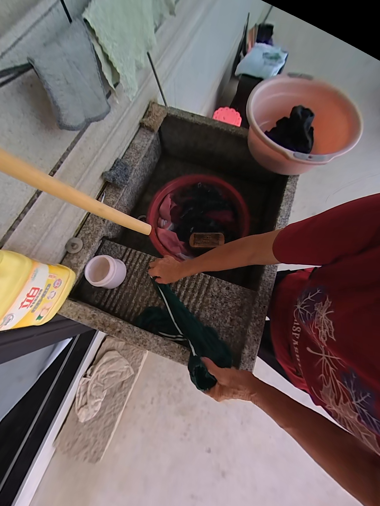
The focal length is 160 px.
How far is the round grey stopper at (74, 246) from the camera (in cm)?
47.0
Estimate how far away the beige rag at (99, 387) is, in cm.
92.3
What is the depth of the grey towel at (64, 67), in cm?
29.4
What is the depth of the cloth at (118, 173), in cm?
52.2
